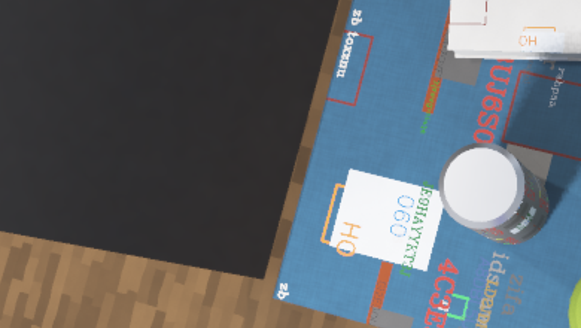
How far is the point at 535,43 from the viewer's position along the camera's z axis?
1061mm

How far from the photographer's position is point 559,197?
42.22 inches

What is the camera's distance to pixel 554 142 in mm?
1078

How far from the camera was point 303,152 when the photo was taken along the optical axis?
2.006m
